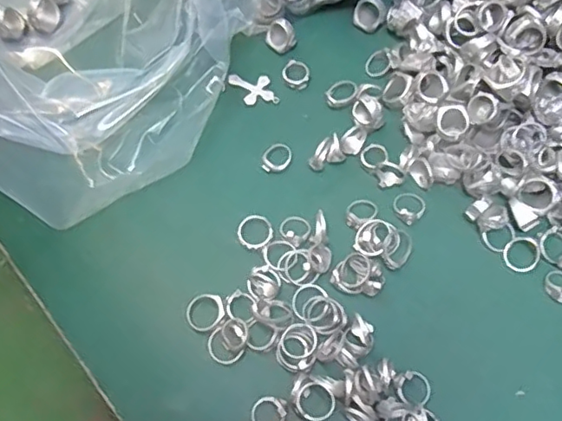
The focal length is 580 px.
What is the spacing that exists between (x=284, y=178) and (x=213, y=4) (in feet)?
0.45

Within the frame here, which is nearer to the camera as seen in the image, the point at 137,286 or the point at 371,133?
the point at 137,286

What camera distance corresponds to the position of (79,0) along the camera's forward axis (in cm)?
49.9

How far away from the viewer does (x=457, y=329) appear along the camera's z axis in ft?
1.28

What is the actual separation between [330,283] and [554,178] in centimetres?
17.3

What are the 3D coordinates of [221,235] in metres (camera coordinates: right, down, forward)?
(-0.042, 0.017, 0.410)

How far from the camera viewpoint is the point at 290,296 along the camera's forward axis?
15.50 inches

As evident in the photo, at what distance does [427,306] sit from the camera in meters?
0.40

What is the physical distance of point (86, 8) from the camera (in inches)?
19.44

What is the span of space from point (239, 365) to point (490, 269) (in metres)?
0.18

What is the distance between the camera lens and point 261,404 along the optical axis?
1.187 feet

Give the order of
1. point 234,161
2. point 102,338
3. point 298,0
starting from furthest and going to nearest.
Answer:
1. point 298,0
2. point 234,161
3. point 102,338

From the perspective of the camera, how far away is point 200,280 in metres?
0.40

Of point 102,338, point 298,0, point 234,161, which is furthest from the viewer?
point 298,0

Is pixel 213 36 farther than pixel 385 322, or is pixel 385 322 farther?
pixel 213 36

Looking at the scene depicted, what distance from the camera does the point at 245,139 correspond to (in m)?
0.44

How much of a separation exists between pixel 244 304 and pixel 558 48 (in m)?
0.29

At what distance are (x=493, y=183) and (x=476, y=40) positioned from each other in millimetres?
107

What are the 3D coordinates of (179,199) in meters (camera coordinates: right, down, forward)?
(-0.072, -0.008, 0.415)

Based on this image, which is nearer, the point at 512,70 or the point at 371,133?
the point at 512,70

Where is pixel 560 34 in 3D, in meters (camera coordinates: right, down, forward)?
(0.197, -0.124, 0.413)

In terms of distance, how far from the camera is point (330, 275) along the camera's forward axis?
39.8 cm

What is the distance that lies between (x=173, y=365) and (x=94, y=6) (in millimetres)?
312
